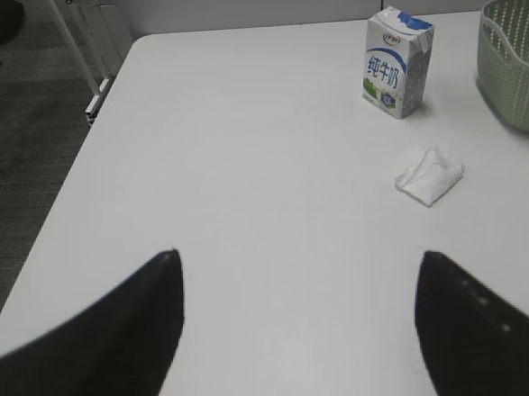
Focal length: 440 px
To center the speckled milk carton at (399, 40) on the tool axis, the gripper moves 10 centimetres right and 4 centimetres up.
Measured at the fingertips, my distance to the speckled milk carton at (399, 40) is 36 centimetres.
